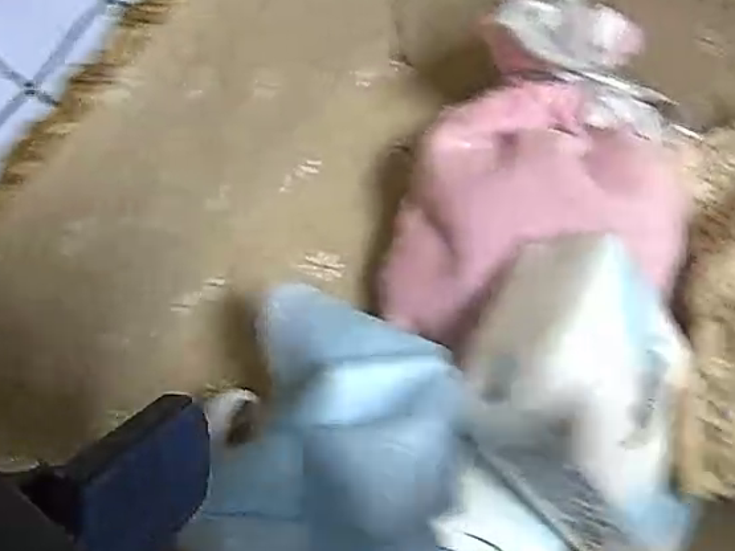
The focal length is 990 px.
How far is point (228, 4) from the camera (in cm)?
21.5
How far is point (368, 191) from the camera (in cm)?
29.2
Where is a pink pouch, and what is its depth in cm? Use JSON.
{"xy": [511, 168], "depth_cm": 25.5}
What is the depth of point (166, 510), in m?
0.12
